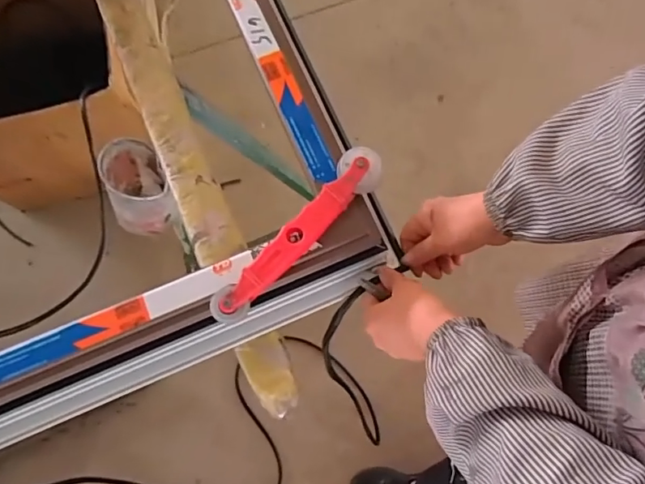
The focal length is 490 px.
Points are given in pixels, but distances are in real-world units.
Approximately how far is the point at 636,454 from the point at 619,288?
0.418 ft

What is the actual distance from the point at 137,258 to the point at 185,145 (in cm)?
113.2

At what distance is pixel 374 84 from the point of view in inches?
61.68

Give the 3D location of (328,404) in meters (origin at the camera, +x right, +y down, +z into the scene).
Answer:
(0.021, 0.429, 1.270)

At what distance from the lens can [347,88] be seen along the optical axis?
1554mm

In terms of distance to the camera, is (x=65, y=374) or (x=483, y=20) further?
(x=483, y=20)

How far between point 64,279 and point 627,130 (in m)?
1.60

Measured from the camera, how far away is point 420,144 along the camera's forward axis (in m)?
1.53

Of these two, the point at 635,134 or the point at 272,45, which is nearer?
the point at 635,134

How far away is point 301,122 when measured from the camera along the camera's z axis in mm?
498

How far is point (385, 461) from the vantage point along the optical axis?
1240mm

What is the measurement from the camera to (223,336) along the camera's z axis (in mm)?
506

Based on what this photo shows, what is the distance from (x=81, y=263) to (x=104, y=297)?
0.14 m

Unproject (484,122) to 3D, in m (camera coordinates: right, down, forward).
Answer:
(0.517, -0.376, 1.532)

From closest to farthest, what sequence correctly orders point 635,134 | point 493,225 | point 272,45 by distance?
point 635,134 < point 493,225 < point 272,45

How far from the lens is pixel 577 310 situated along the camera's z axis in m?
0.41

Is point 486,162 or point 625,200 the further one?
point 486,162

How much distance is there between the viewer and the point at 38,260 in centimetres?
154.7

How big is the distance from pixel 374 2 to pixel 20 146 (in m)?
1.14

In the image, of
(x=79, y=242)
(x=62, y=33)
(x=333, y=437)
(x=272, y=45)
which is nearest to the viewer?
(x=272, y=45)

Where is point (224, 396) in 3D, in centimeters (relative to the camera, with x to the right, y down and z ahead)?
(-28.0, 45.6, 144.7)

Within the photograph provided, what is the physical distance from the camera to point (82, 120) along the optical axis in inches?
47.07

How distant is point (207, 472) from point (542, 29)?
172.2 cm
